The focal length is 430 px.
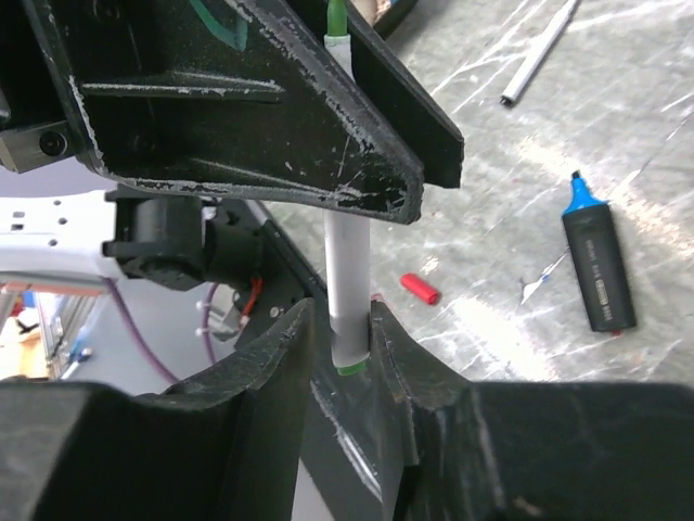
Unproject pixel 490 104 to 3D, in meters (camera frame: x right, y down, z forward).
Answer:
(0.104, -0.118, 0.325)

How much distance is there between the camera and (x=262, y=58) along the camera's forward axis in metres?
0.085

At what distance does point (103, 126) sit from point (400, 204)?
2.89 inches

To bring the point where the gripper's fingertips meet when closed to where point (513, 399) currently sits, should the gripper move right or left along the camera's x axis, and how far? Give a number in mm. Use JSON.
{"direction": "right", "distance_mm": 18}

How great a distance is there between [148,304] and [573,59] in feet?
1.942

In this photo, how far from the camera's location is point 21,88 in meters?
0.101

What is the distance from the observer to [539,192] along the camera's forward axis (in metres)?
0.290

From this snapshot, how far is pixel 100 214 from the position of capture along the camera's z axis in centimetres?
34.4

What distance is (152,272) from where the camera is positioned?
0.355 meters

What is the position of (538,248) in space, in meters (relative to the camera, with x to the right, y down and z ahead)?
(0.123, -0.007, 0.284)

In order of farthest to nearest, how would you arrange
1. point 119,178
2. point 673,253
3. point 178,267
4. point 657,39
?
point 178,267 > point 657,39 > point 673,253 > point 119,178

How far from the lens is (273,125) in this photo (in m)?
0.093

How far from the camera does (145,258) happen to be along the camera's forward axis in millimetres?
343

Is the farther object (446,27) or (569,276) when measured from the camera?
(446,27)

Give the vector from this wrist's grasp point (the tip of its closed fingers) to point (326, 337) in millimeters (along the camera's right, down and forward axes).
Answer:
(-20, 53, 237)

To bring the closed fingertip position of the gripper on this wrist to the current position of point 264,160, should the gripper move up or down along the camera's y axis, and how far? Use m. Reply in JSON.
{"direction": "up", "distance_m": 0.041}

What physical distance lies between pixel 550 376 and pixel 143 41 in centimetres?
27.0

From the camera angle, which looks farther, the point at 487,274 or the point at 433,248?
the point at 433,248

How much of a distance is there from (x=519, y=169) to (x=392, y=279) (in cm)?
13.0

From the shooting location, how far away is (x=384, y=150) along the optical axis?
8.3cm

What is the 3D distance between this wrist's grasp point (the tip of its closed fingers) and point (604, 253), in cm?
18.0

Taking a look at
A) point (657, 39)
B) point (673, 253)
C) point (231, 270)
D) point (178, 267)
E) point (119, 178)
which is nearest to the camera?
point (119, 178)

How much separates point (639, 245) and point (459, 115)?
0.540ft

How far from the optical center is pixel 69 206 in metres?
0.340

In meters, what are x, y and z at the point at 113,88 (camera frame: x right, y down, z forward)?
(-0.054, -0.038, 0.094)

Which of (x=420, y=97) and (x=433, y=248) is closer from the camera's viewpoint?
(x=420, y=97)

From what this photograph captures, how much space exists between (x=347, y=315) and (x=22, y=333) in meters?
2.650
